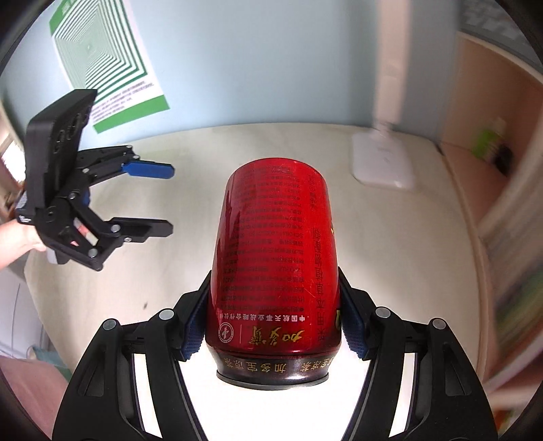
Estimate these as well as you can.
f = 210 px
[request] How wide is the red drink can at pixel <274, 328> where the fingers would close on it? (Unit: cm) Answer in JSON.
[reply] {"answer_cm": 5.9}
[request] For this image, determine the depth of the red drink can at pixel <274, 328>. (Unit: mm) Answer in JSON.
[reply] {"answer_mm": 71}
